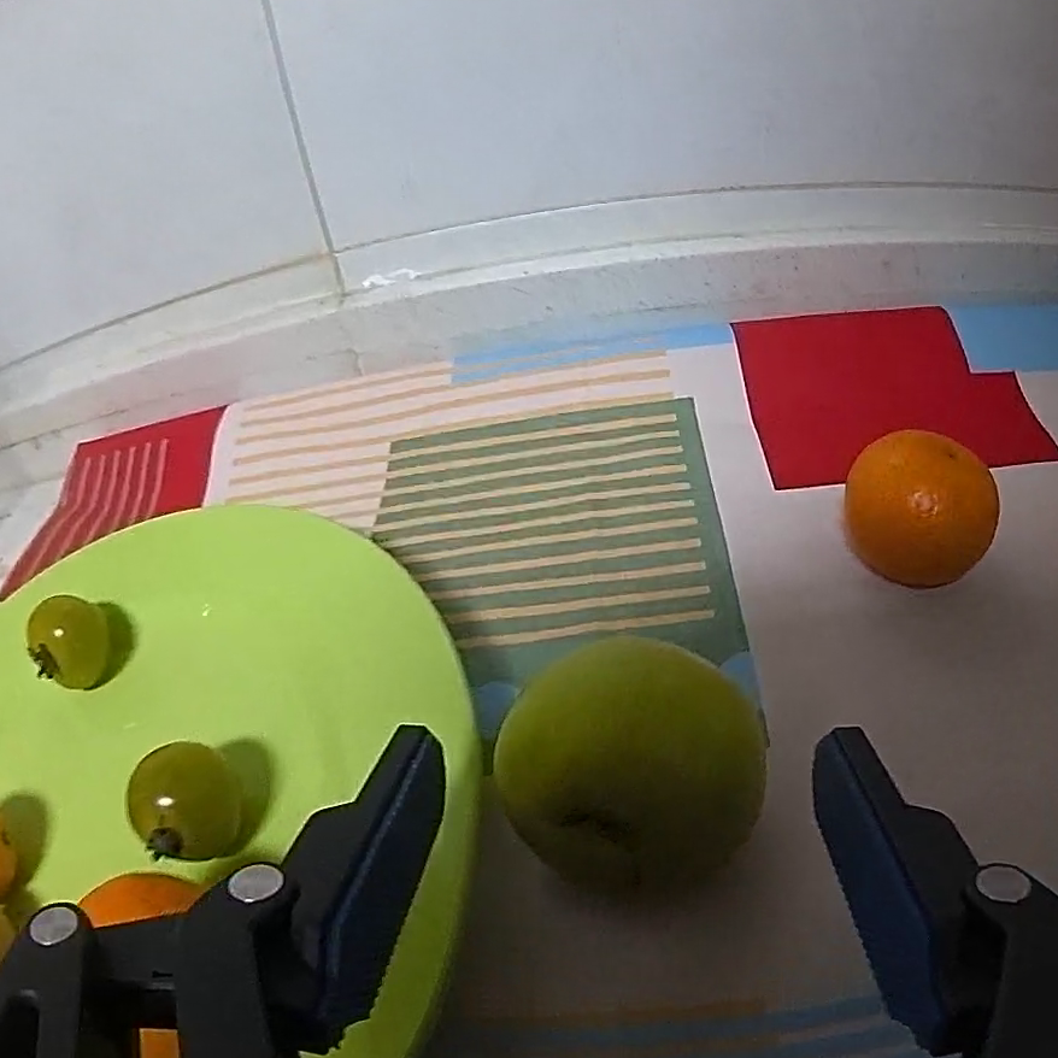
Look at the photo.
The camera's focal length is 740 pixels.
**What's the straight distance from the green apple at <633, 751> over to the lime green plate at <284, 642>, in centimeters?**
11.4 centimeters

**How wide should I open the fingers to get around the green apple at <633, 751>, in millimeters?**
46 millimeters

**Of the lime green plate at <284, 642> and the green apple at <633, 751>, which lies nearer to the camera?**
the green apple

